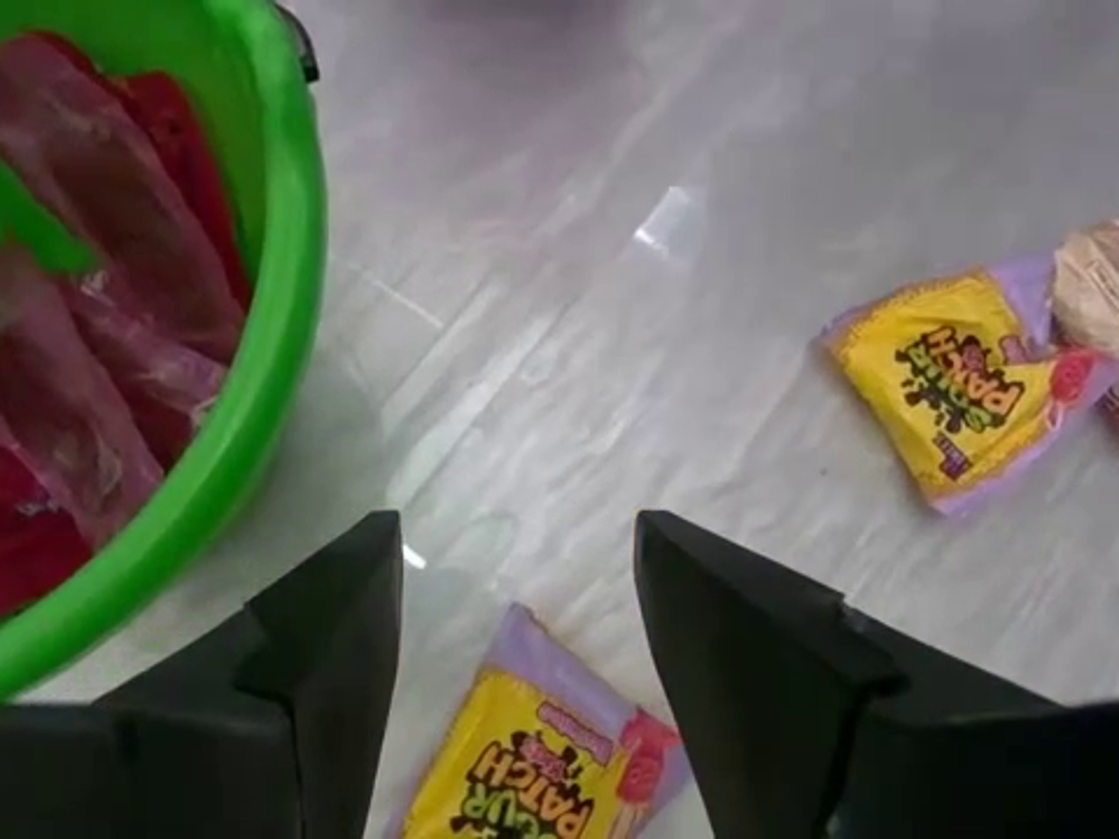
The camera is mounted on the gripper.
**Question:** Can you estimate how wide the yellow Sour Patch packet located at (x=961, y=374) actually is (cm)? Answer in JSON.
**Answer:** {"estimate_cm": 6.3}

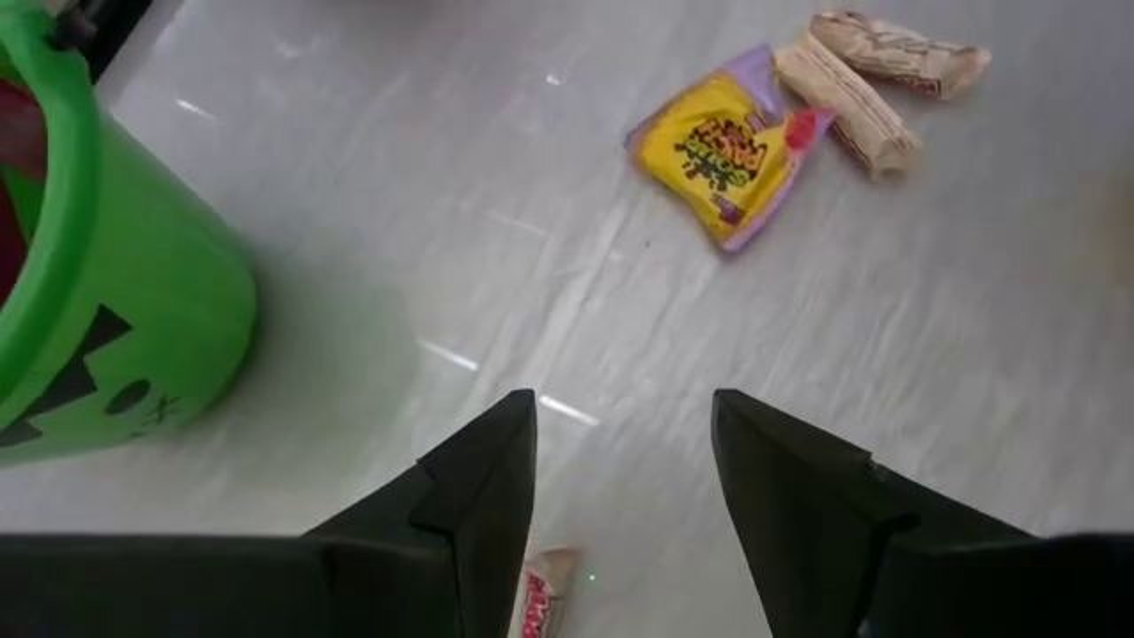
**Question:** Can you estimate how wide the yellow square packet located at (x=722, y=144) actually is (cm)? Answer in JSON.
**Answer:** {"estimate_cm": 6.3}

